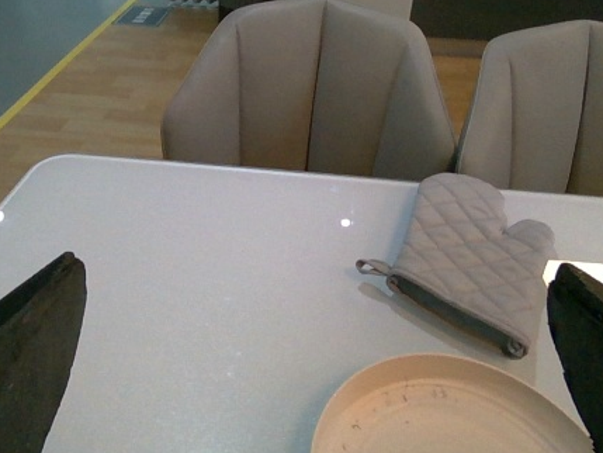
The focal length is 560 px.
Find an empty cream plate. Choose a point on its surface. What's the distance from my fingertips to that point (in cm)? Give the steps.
Where the fingertips would meet: at (311, 277), depth ~ 10.2 cm
Empty cream plate: at (446, 432), depth ~ 43.4 cm
Forward = object depth - fingertip depth = 43.4 - 10.2 = 33.2 cm
Right of the fingertips ~ 13.4 cm
Down from the fingertips ~ 19.2 cm
Total distance = sqrt(forward**2 + right**2 + down**2) = sqrt(33.2**2 + 13.4**2 + 19.2**2) = 40.6 cm
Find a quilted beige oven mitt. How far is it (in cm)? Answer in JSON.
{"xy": [467, 256], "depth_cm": 58.5}
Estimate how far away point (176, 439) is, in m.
0.43
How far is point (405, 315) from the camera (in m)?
0.55
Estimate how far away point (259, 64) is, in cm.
90.7
